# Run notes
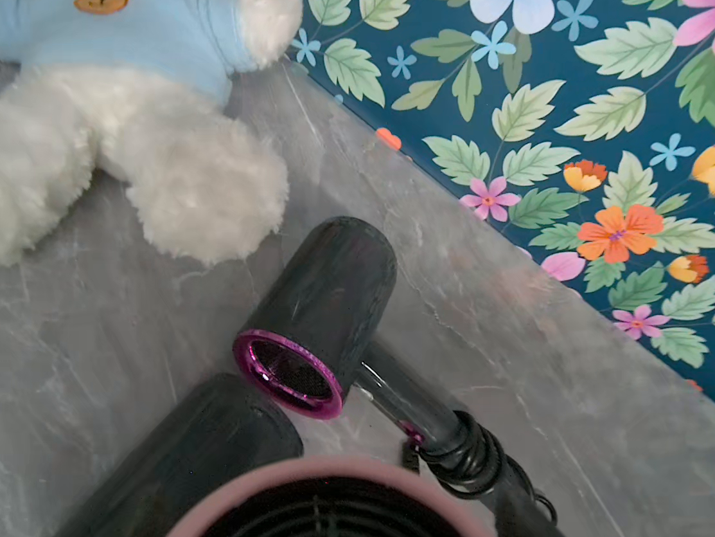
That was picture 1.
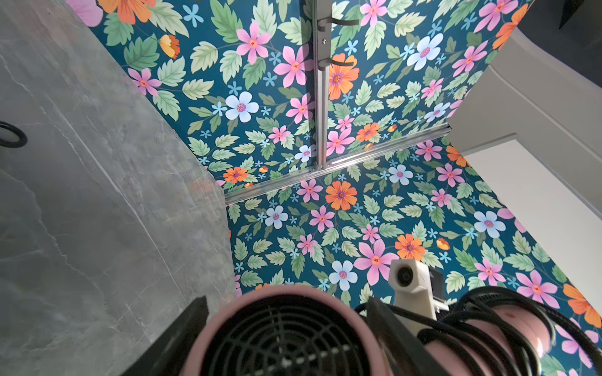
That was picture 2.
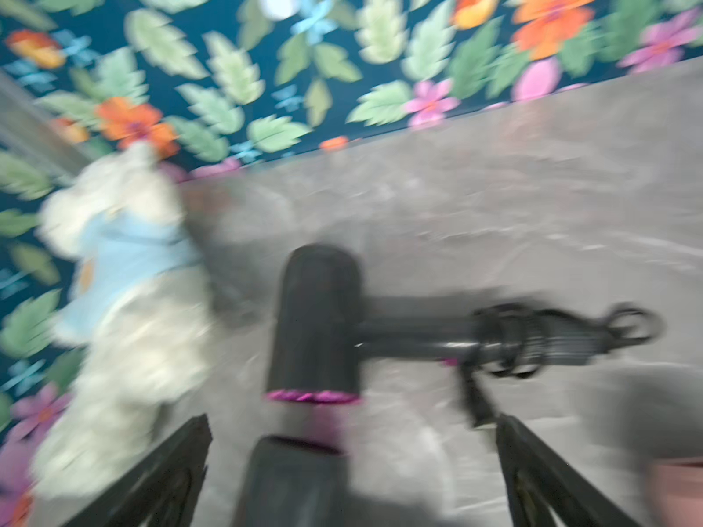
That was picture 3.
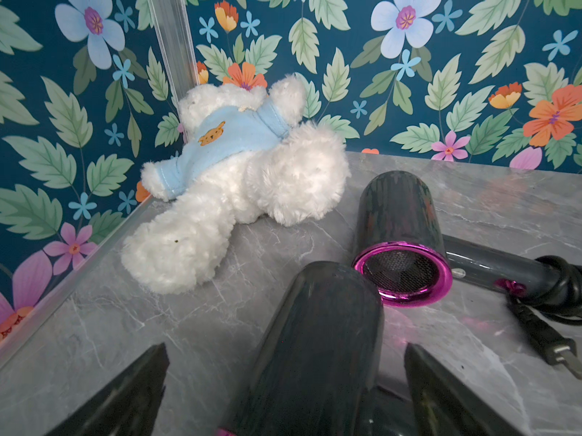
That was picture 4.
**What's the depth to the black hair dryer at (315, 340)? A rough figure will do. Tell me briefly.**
I'd estimate 127 millimeters.

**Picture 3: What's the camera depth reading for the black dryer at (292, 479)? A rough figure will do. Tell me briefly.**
The depth is 182 millimeters.

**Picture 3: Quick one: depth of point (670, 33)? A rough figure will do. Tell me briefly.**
Close to 303 millimeters.

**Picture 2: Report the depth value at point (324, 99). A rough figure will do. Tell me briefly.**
Point (324, 99) sits about 549 millimeters away.

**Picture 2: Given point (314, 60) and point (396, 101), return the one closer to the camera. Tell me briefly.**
Closer: point (314, 60)

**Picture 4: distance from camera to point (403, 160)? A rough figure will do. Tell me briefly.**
415 millimeters or so.

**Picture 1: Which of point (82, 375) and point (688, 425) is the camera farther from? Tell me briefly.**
The more distant is point (688, 425).

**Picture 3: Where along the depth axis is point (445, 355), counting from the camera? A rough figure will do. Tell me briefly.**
I'd say 217 millimeters.

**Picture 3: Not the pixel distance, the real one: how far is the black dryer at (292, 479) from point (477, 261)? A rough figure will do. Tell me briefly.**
~222 millimeters

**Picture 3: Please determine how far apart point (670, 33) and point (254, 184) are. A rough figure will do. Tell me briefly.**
It comes to 493 millimeters.

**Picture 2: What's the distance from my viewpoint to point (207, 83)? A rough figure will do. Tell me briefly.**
465 millimeters, roughly.

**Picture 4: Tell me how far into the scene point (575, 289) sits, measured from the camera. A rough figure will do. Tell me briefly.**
195 millimeters.

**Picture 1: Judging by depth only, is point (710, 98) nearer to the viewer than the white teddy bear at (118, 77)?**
no

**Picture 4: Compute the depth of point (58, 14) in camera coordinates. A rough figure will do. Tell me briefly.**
Depth: 257 millimeters.

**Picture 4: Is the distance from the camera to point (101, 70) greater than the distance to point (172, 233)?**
yes

